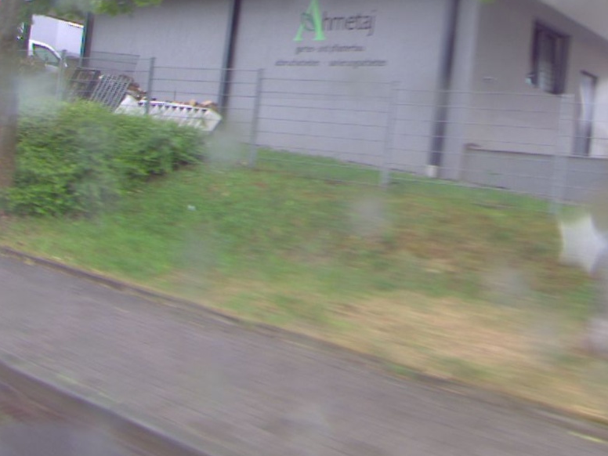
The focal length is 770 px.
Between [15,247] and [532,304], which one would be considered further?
[15,247]

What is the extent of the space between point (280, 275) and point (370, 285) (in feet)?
3.28

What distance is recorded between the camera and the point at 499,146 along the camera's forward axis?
44.4ft

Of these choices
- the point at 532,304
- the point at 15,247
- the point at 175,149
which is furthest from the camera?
the point at 175,149

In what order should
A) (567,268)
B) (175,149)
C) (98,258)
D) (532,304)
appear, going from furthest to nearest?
1. (175,149)
2. (98,258)
3. (567,268)
4. (532,304)

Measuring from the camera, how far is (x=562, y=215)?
9.44 m

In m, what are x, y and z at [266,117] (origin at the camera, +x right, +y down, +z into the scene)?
(-0.73, -2.20, 16.02)

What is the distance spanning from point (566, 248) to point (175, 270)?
13.7 feet

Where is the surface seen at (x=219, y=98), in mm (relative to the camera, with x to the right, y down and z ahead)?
(-1758, -2674, 16729)

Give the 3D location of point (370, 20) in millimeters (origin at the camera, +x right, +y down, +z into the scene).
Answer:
(1249, -3727, 14195)

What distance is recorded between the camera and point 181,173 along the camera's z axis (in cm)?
1206

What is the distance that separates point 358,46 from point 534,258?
24.1ft

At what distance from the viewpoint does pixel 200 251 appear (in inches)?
364

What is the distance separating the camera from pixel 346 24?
47.9 ft

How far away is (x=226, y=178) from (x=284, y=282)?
12.8ft

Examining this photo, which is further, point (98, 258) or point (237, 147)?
point (237, 147)

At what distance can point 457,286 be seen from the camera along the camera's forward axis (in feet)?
26.0

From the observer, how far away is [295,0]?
51.1ft

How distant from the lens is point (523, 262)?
26.7 ft

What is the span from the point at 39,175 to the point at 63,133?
1.50 meters

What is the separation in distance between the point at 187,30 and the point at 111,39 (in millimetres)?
3062

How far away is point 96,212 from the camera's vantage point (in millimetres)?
11263

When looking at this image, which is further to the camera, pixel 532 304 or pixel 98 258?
pixel 98 258
